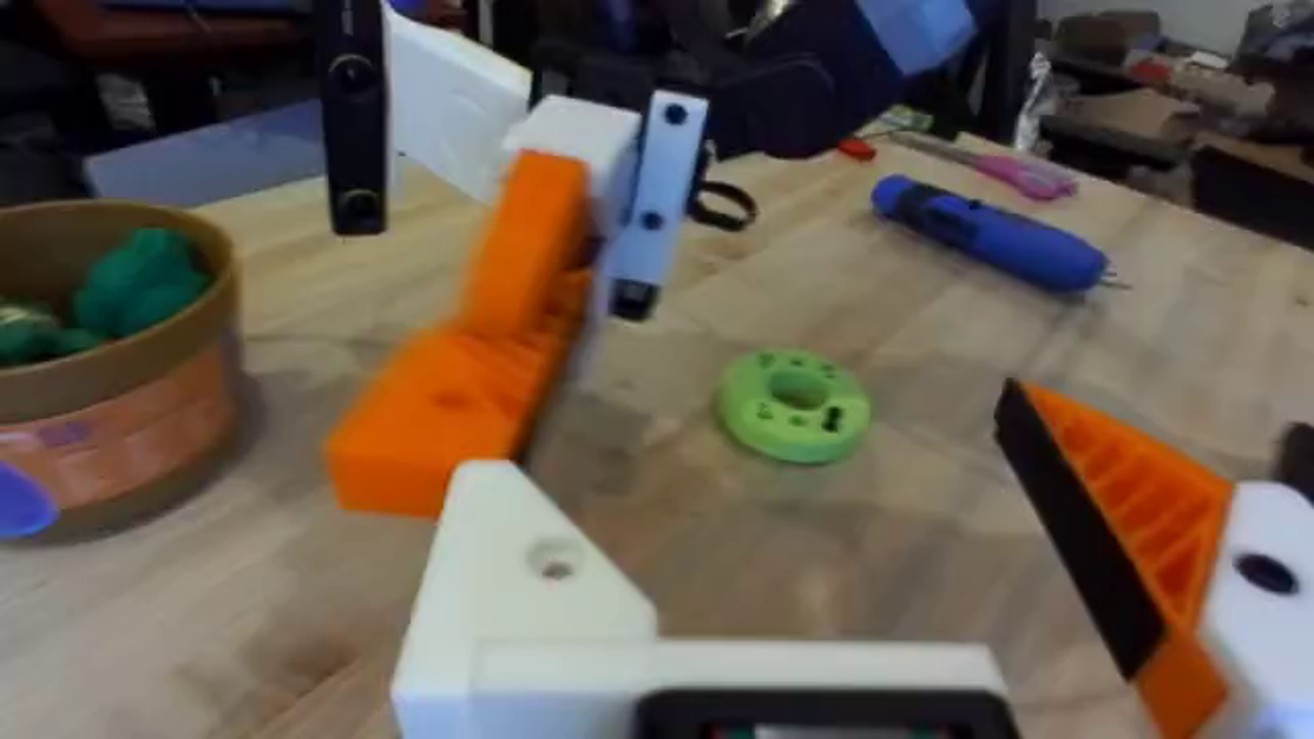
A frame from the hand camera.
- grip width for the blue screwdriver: 4.9 centimeters.
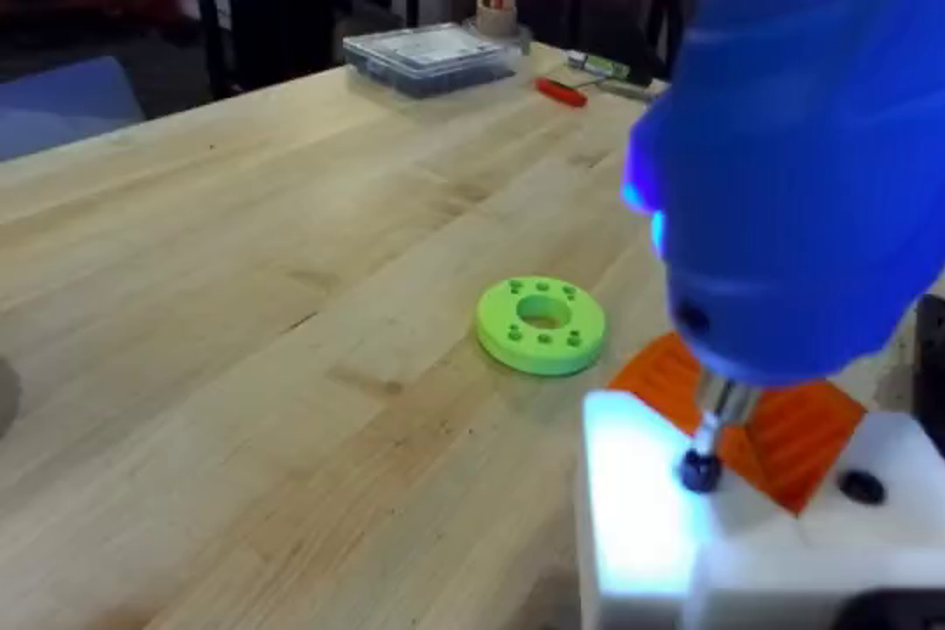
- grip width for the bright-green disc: 8.8 centimeters.
